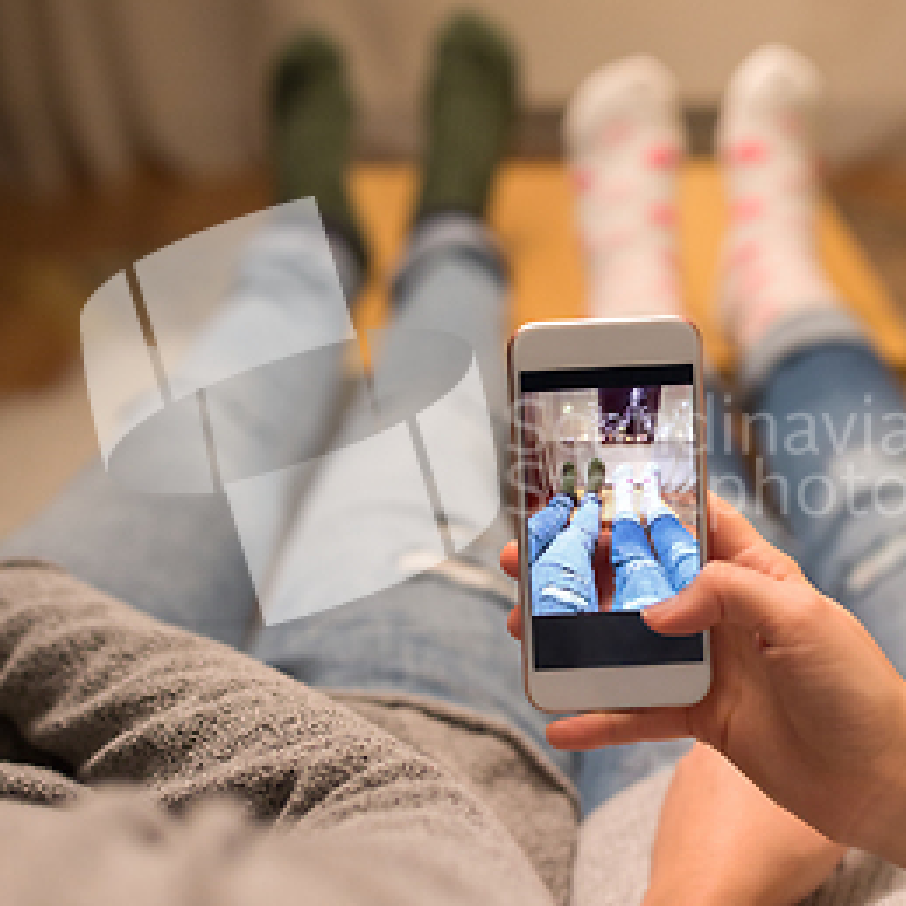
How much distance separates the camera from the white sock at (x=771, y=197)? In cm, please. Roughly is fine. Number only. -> 95
